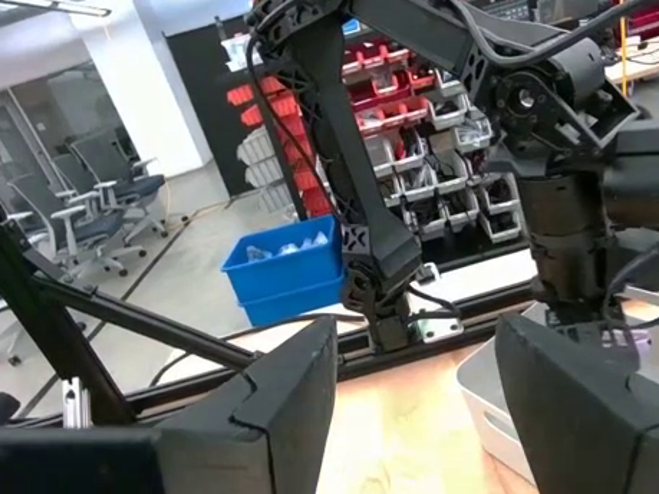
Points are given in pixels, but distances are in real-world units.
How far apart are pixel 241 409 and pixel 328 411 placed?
3.2cm

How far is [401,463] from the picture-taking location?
42.6cm

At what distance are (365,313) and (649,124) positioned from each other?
34.8cm

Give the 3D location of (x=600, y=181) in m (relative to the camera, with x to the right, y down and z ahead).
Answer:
(0.172, -0.041, 0.278)

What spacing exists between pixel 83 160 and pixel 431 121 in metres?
3.289

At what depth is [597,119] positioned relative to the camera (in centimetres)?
28.3

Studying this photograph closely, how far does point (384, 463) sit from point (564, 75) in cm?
36.2

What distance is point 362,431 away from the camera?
479 millimetres

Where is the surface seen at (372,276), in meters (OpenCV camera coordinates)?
(0.048, 0.032, 0.503)

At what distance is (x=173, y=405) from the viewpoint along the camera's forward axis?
60.1 cm

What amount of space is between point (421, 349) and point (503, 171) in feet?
0.918

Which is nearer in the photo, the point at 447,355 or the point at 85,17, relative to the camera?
the point at 447,355

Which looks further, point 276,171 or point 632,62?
point 276,171

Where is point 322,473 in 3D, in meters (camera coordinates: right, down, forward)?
(-0.006, 0.220, 0.447)

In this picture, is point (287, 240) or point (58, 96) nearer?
point (287, 240)

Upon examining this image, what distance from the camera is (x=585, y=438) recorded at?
0.066m

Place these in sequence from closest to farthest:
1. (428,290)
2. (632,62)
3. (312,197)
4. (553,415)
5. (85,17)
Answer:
(553,415) → (428,290) → (632,62) → (312,197) → (85,17)

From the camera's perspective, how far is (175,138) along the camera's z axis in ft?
15.903

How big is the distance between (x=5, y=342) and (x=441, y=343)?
11.678 ft

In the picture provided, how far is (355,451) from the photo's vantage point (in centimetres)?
45.7

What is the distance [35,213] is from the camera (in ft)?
11.787

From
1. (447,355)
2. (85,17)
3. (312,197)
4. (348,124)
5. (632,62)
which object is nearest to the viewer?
(348,124)

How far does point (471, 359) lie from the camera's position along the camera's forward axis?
0.400 metres
